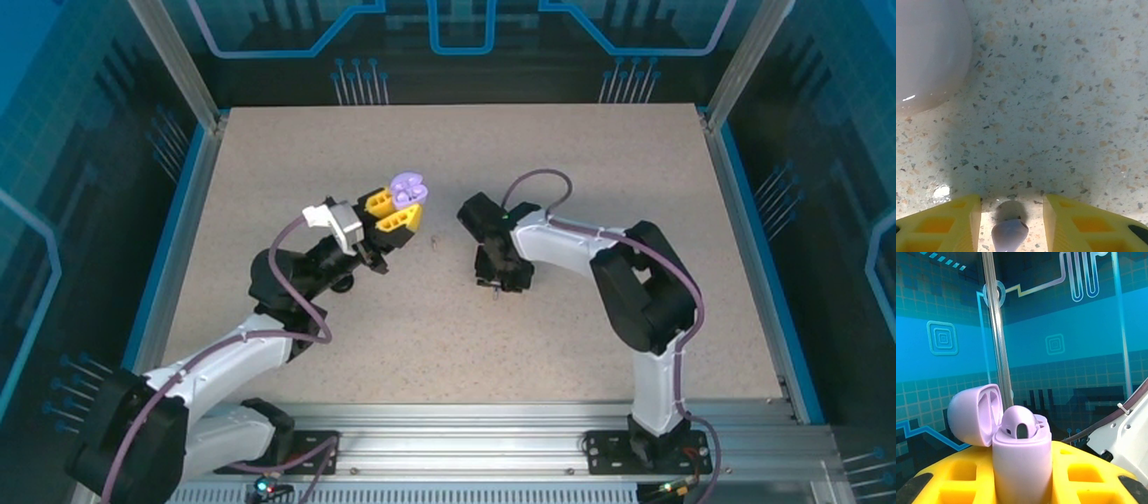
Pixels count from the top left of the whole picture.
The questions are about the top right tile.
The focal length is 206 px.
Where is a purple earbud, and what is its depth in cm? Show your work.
Position in the image: (1009, 232)
Edges: (993, 240), (1028, 231)
Size in pixels = √((1028 − 993)² + (240 − 231)²) = 36 px
Actual size ≈ 1.6 cm
Depth = focal length × actual size / size in pixels = 206 × 1.6 / 36 = 9.2 cm
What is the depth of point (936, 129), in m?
0.085
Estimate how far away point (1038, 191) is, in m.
0.091
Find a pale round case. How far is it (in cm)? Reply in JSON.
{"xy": [897, 52], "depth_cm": 5.9}
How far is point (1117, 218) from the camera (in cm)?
6.7
